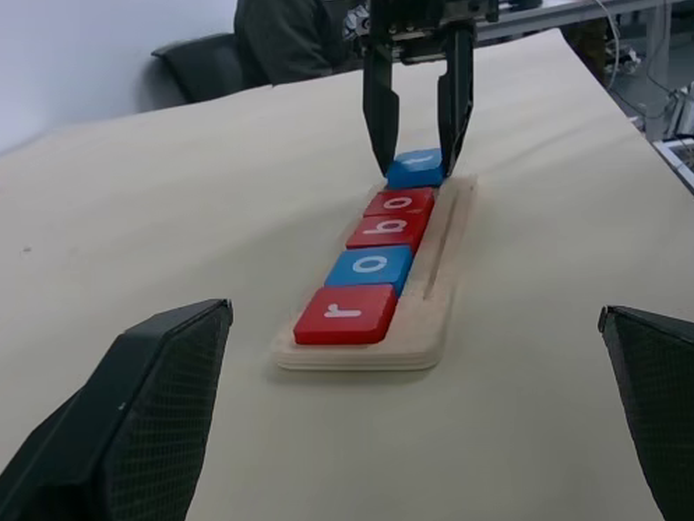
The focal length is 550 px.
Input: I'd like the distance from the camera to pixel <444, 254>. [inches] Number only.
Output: 9.1
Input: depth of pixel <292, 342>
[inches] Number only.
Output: 7.9
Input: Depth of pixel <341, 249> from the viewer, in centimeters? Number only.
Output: 27.7
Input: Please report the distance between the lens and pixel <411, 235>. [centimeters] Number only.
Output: 24.6
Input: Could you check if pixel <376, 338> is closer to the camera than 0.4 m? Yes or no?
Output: Yes
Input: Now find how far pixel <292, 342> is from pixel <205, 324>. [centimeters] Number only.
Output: 11.3
